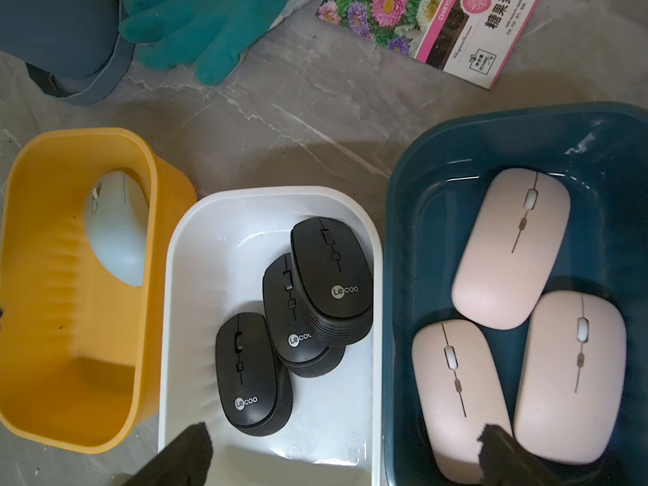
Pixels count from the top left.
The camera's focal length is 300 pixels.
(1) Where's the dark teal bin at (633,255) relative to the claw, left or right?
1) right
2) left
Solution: 1
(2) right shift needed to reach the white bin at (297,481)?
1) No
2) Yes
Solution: 1
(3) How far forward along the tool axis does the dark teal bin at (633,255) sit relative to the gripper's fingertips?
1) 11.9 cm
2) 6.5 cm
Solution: 1
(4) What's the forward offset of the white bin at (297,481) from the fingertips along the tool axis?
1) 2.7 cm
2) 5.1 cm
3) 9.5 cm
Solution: 3
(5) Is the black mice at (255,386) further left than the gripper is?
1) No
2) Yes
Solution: 2
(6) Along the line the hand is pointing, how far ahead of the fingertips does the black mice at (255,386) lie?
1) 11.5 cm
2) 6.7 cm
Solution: 1
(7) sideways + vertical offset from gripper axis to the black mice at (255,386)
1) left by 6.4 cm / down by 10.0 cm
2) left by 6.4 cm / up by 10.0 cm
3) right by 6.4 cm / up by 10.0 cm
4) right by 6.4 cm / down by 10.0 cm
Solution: 1
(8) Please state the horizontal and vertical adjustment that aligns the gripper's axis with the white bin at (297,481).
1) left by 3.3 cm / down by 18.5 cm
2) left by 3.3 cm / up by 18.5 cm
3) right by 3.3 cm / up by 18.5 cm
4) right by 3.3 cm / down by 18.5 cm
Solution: 1
